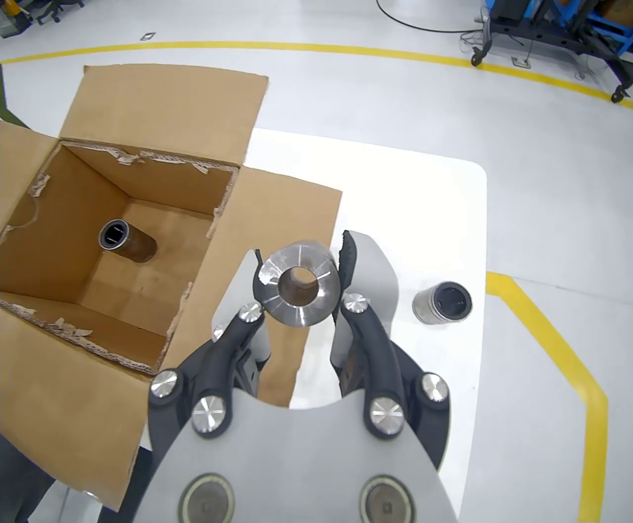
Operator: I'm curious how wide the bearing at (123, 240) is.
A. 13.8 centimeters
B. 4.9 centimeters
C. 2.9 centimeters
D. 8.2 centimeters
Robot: B
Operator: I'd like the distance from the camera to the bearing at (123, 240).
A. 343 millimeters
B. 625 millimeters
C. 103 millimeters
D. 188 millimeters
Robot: A
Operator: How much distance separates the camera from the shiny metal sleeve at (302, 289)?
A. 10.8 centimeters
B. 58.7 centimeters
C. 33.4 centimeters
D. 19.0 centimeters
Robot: A
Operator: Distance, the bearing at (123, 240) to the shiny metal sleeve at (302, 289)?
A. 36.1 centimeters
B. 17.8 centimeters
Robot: A
